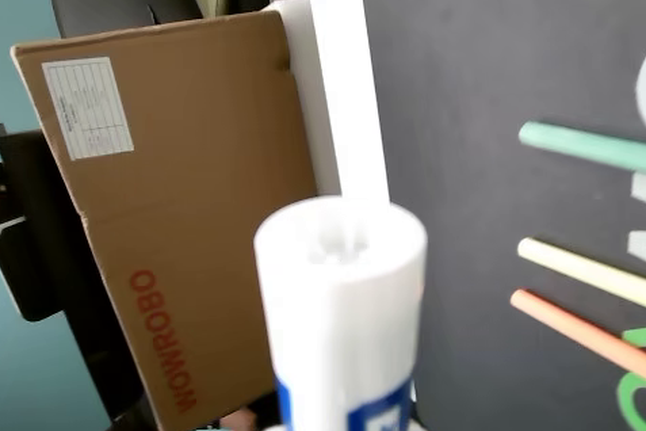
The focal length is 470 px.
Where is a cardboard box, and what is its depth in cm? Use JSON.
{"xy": [160, 208], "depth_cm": 42.4}
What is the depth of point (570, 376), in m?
0.238
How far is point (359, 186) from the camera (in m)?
0.374
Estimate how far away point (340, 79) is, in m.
0.349
